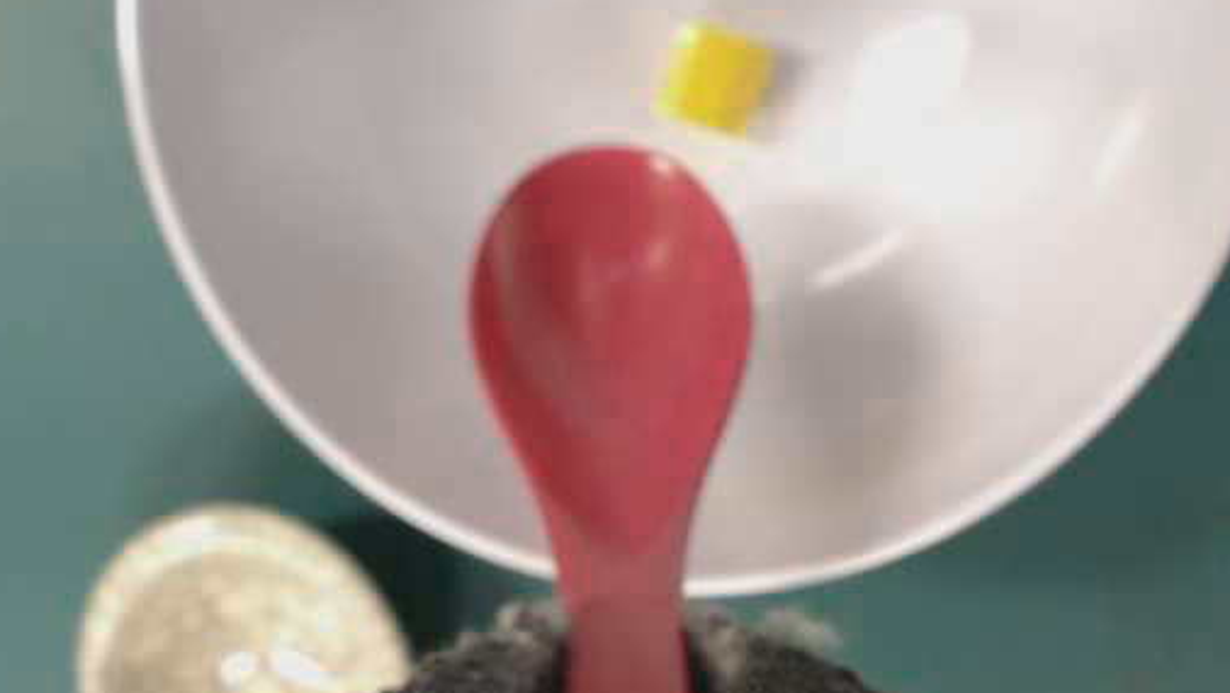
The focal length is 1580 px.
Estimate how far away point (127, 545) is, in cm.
31.8
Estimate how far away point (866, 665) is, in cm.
28.9
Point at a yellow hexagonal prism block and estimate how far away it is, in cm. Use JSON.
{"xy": [715, 74], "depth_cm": 25.0}
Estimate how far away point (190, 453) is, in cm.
31.1
